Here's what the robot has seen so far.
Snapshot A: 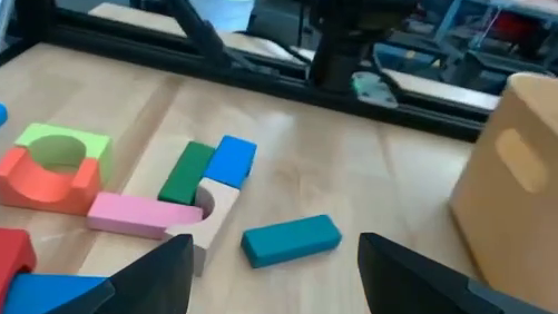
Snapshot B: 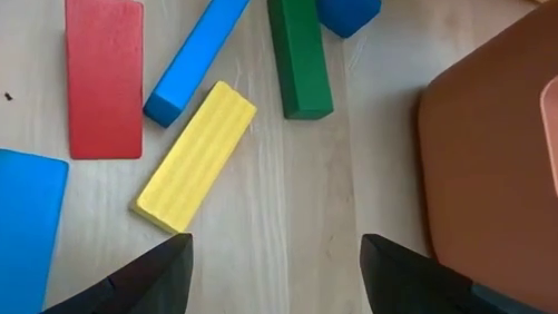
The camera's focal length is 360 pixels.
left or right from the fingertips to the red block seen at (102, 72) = left
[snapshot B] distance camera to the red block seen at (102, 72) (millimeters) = 145
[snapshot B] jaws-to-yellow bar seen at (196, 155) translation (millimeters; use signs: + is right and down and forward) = (-31, -11, +57)
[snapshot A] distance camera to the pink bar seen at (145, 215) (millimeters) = 246
